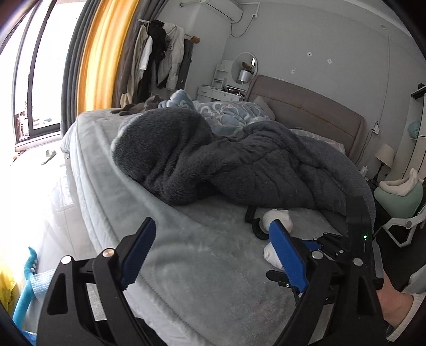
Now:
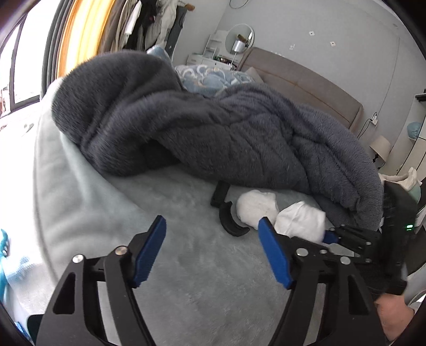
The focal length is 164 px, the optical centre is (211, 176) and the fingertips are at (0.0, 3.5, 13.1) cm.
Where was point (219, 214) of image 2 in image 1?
[252, 226]
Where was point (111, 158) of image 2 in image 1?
[179, 193]
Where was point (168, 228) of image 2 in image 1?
[222, 236]
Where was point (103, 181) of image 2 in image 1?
[171, 208]
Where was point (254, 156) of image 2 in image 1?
[271, 185]
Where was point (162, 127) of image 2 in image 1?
[214, 172]
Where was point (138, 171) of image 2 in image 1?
[192, 201]
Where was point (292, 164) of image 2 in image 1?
[299, 188]
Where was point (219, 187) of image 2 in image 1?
[249, 209]
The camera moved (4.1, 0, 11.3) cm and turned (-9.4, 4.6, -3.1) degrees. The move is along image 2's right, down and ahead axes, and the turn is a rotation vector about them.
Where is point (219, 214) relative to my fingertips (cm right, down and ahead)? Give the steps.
Same point in image 1: (252, 226)
Lens distortion: too large to triangulate
Estimated depth ≈ 22.0 cm
Right of the camera = (x - centre x) × depth / focal length = (219 - 211) × 22.0 / 164 = 1.1 cm
Down from the camera = (y - centre y) × depth / focal length = (214 - 176) × 22.0 / 164 = 5.1 cm
From the fingertips = (right, down, depth) - fingertips = (1.1, 5.1, 22.0) - (0.0, 3.5, 13.1) = (1.1, 1.6, 8.9) cm
Would the fingertips close on that exact spot? no
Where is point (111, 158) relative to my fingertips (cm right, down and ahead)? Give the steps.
Same point in image 1: (179, 193)
Lens distortion: too large to triangulate
Estimated depth ≈ 17.7 cm
Right of the camera ≈ -12.5 cm
Down from the camera ≈ -2.3 cm
From the fingertips = (right, down, depth) - fingertips = (-12.5, -2.3, 17.7) - (0.0, 3.5, 13.1) = (-12.5, -5.8, 4.6) cm
Would the fingertips close on that exact spot? no
